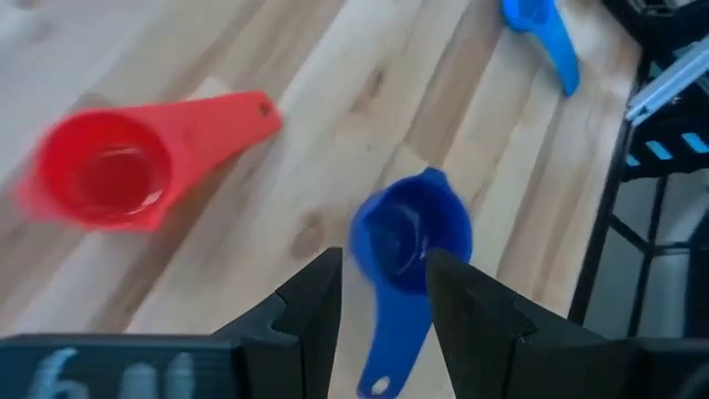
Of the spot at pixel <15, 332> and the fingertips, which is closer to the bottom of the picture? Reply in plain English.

The spot at pixel <15, 332> is closer to the bottom edge than the fingertips.

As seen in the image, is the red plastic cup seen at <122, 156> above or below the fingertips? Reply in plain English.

The red plastic cup seen at <122, 156> appears above the fingertips in the image.

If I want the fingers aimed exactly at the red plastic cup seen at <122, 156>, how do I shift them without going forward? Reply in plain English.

139 millimeters left and 12 millimeters up in the gripper's frame.

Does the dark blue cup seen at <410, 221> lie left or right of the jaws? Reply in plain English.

The dark blue cup seen at <410, 221>? right.

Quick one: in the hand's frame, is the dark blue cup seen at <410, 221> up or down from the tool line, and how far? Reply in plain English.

The gripper's vertical error to the dark blue cup seen at <410, 221>, expressed in its own frame, is 47 millimeters down.

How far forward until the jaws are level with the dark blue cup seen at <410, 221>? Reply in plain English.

Something like 146 millimeters.

